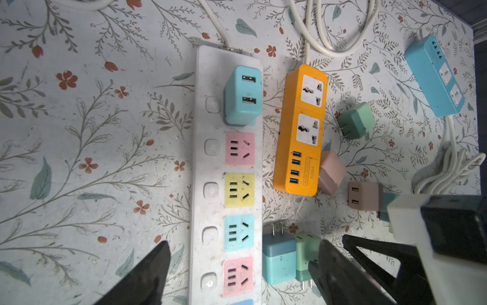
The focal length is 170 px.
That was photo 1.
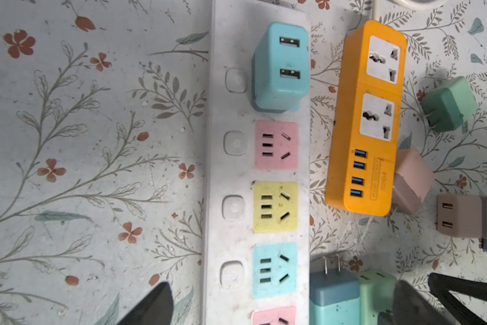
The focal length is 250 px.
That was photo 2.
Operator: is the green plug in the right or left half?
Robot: Right.
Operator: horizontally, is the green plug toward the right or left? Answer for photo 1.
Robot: Right.
